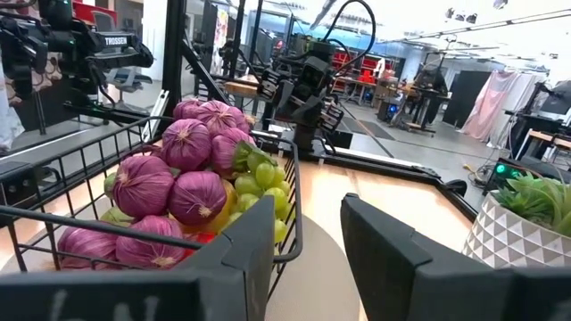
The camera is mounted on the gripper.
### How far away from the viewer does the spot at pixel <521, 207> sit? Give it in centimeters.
34.1

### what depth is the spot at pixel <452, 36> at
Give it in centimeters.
578.5

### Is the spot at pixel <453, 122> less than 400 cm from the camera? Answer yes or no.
no

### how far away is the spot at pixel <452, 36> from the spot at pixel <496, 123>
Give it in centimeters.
194.3

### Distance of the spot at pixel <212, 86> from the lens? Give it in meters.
0.731

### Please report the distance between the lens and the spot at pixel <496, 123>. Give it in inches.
220.7

